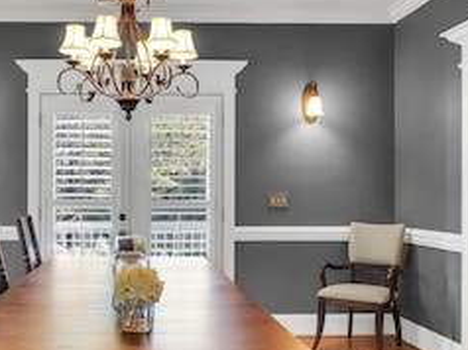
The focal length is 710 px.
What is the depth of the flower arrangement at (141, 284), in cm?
214.3
